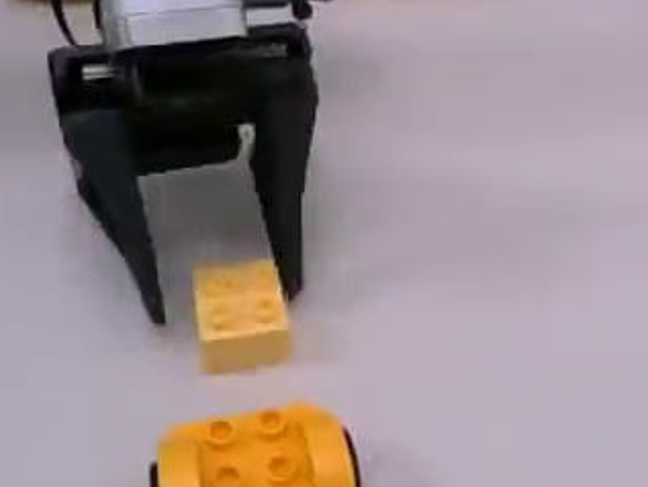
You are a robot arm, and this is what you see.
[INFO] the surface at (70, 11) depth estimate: 49 centimetres
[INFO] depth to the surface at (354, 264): 34 centimetres
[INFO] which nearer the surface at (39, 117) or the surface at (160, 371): The surface at (160, 371)
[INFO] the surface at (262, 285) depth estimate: 30 centimetres
